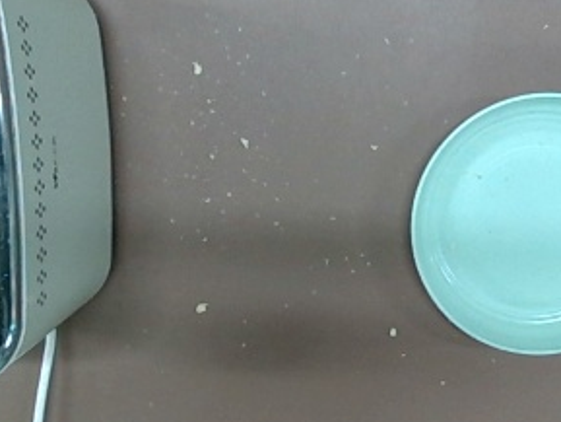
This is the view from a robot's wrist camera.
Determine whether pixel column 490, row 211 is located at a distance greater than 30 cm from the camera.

yes

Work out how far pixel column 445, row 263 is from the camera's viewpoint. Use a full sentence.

The z-distance from the camera to pixel column 445, row 263 is 56.4 cm.

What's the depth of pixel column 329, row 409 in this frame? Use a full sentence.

Along the camera's viewing axis, pixel column 329, row 409 is 60.6 cm out.

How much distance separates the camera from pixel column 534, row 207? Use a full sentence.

Looking through the camera, pixel column 534, row 207 is about 55.5 cm away.

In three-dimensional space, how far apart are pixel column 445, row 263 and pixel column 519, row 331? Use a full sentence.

Taking depth into account, pixel column 445, row 263 and pixel column 519, row 331 are 7.8 cm apart.

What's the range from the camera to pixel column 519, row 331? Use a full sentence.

The distance between the lens and pixel column 519, row 331 is 56.6 cm.

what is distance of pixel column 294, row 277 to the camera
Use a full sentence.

Pixel column 294, row 277 is at a depth of 58.9 cm.

